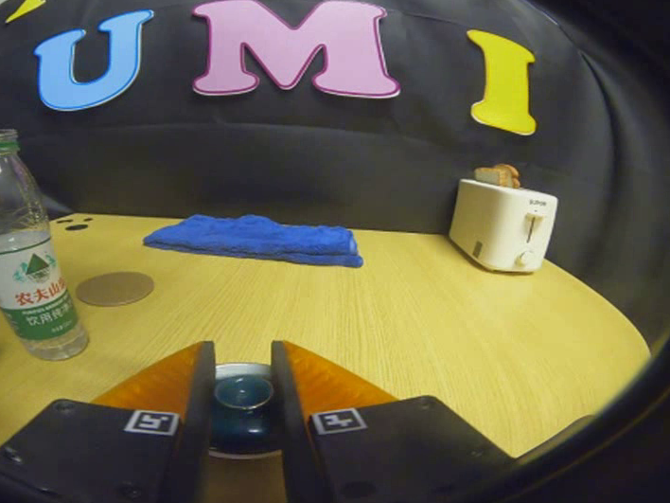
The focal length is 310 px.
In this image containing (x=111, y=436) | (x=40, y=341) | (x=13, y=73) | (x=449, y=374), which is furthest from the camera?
(x=13, y=73)

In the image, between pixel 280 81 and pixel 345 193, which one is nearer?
pixel 280 81

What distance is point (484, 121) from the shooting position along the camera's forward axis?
1.750 feet

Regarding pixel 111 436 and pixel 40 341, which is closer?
pixel 111 436

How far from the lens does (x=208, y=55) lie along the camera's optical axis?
425mm

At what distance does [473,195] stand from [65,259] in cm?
74.8

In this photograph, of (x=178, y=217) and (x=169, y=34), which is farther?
(x=178, y=217)

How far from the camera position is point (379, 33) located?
17.53 inches

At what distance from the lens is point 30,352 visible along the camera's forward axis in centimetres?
14.4

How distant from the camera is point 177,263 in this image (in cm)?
40.3

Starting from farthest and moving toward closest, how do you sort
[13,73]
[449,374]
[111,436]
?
[13,73]
[449,374]
[111,436]

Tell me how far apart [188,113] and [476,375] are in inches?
25.11

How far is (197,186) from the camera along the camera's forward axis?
22.12 inches

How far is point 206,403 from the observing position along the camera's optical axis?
0.277 ft

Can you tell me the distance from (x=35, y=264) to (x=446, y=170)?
67.0cm

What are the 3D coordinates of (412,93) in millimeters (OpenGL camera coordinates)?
(175, 335, -506)

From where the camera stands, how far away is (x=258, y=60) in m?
0.446

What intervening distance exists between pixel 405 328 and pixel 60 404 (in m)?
0.302

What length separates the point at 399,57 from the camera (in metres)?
0.470

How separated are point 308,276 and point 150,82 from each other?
52.3 cm

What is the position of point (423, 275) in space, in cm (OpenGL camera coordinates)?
(13.8, -4.1, -45.3)

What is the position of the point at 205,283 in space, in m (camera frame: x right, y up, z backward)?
(-0.164, -0.049, -0.360)

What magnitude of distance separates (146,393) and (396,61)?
2.108 ft
